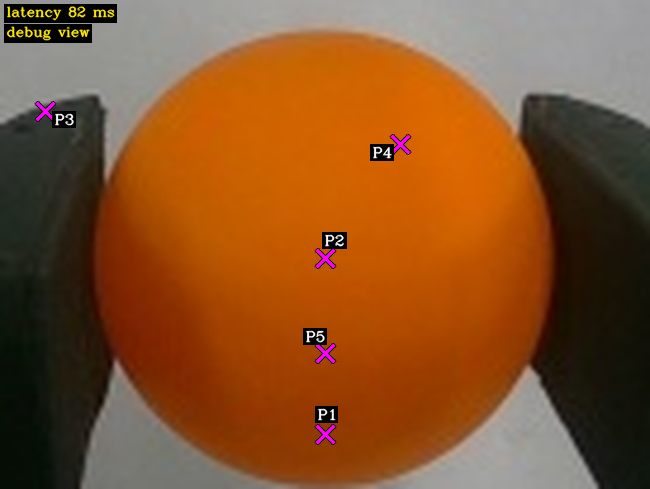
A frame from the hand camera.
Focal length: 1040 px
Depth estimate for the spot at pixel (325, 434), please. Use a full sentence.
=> Relative to the camera, the spot at pixel (325, 434) sits at a depth of 9.2 centimetres.
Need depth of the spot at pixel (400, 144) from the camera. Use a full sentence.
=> As far as I can tell, the spot at pixel (400, 144) is 9.2 centimetres from the camera.
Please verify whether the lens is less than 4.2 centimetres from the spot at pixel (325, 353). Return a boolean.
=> False
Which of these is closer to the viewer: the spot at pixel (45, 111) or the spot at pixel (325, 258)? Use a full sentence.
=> Of the two, the spot at pixel (45, 111) and the spot at pixel (325, 258), the one nearest the camera is the spot at pixel (325, 258).
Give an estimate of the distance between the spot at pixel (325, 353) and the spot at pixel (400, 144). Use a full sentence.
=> The spot at pixel (400, 144) lies at a distance from the spot at pixel (325, 353) of about 2.0 centimetres.
